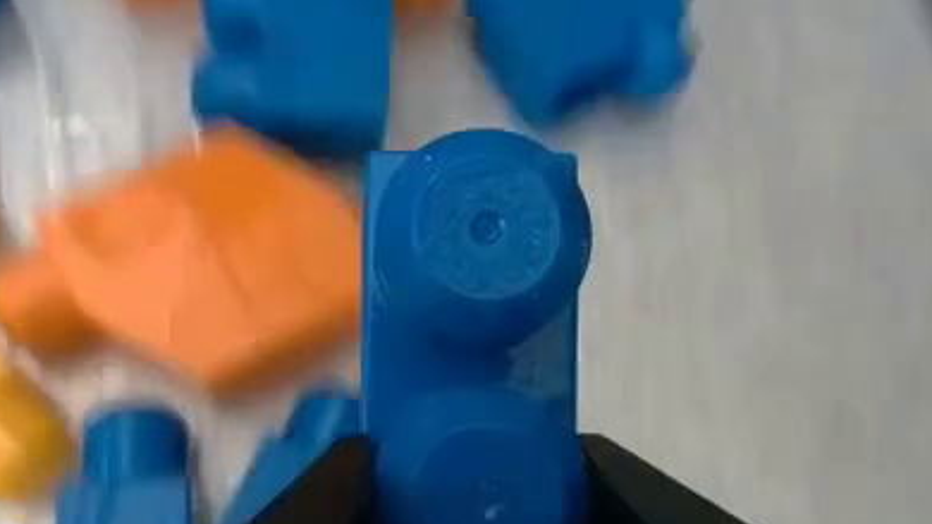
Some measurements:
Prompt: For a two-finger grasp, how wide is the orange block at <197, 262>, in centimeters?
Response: 6.5 centimeters.

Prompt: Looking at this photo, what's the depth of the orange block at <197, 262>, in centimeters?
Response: 20.4 centimeters.

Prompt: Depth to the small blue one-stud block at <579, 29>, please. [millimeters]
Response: 244 millimeters.

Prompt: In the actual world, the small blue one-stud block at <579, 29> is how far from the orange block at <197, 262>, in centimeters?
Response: 14.1 centimeters.

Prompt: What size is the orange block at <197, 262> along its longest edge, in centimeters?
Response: 9.1 centimeters.

